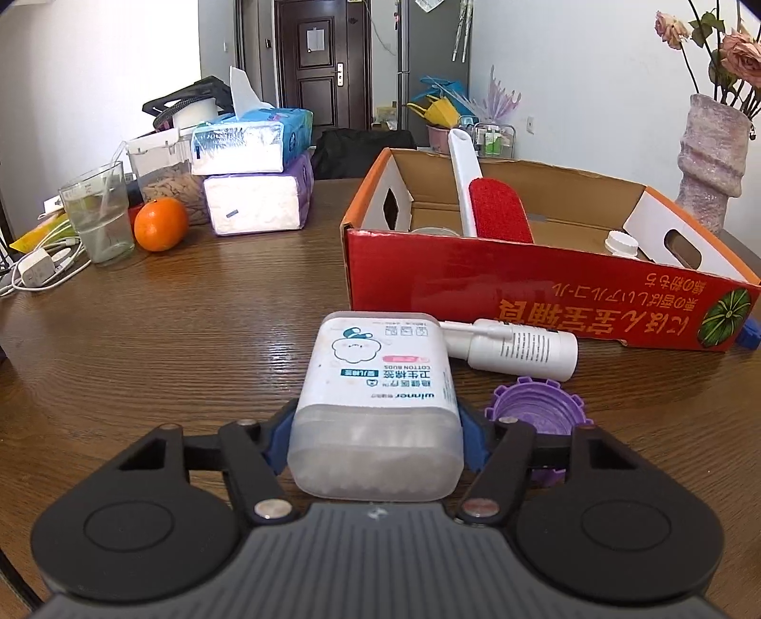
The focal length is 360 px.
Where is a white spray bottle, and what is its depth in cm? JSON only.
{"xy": [519, 350], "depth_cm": 17.2}
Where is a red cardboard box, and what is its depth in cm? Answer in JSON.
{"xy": [523, 295], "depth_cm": 18.8}
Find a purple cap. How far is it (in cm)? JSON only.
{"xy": [538, 410], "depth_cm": 15.2}
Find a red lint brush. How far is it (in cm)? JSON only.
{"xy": [495, 210], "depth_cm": 26.2}
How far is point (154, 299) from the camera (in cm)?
25.7
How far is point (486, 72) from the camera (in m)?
1.940
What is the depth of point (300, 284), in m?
0.269
